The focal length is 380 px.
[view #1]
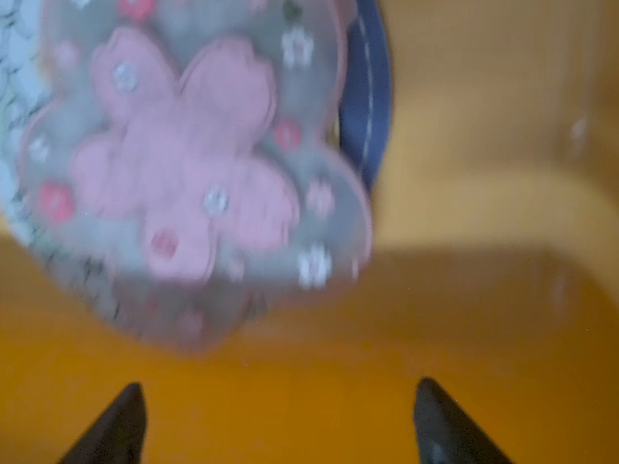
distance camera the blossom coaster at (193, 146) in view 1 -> 5.7 in.
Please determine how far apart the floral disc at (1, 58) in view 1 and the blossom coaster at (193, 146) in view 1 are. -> 4.0 in.
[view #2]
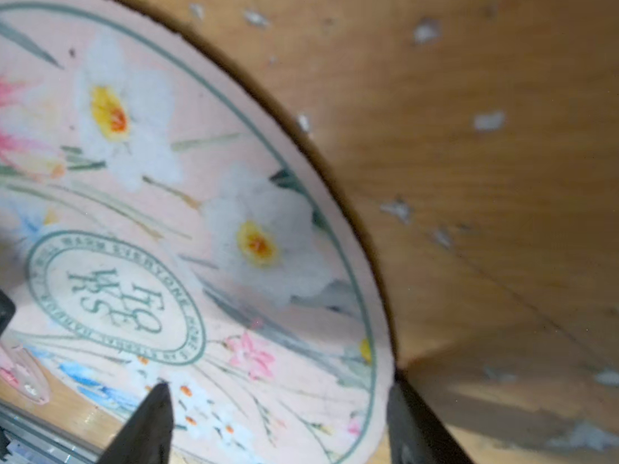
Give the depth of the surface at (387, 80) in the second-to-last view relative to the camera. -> 5.1 in.
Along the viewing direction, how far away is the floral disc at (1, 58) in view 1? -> 5.9 in.
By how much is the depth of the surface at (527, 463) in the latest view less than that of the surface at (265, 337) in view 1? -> 3.1 in.
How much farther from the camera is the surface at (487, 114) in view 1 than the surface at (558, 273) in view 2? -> 2.4 in.
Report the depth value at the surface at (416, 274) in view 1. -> 6.1 in.
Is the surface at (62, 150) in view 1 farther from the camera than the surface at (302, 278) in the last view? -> Yes.
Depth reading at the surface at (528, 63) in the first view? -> 4.9 in.
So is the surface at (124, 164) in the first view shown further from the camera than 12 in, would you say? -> No.
